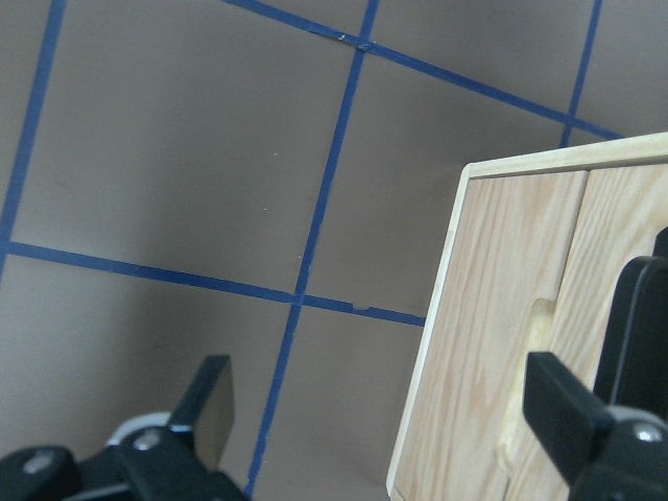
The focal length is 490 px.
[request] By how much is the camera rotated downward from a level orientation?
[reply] 74 degrees
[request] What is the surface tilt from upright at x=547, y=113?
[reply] 90 degrees
